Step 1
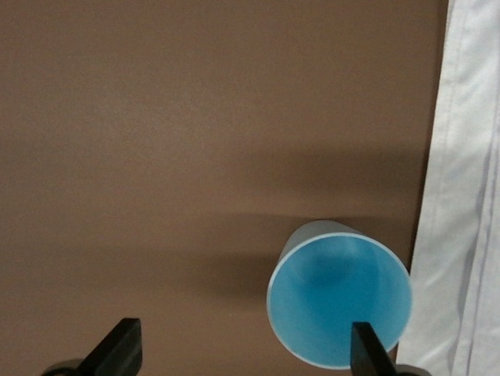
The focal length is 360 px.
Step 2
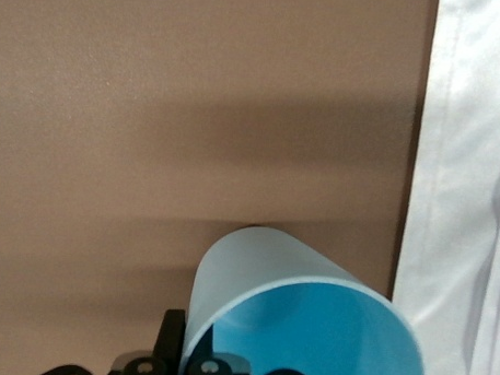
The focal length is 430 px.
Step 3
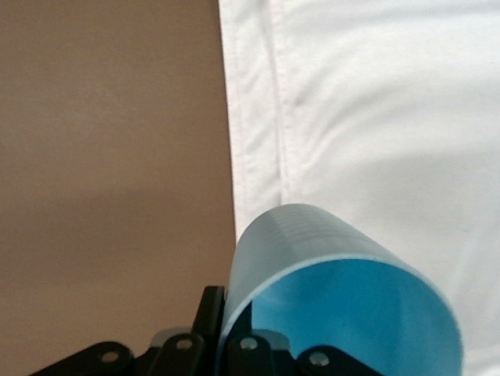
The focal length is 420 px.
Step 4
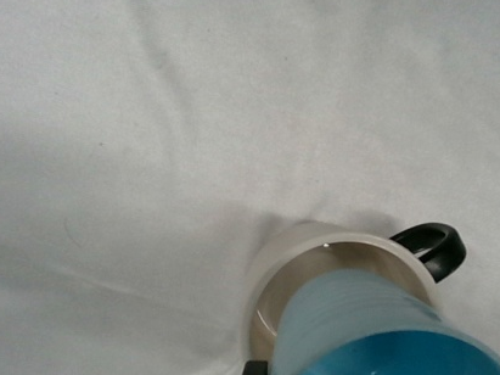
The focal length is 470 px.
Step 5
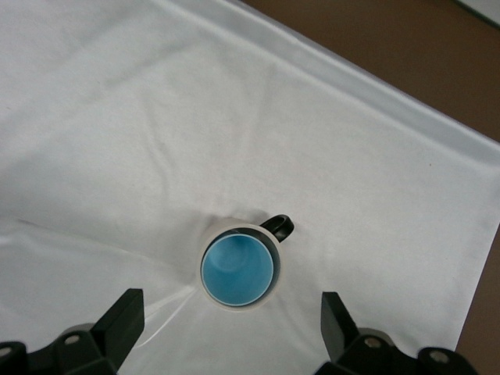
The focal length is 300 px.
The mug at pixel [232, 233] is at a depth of 30.6 cm.
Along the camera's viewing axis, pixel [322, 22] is 40.1 cm out.
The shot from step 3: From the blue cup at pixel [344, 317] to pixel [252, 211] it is 20.1 cm.
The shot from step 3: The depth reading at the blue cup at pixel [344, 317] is 19.5 cm.
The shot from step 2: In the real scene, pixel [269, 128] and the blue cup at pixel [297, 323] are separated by 9.3 cm, point to point.
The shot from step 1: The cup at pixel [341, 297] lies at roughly 25.0 cm from the camera.
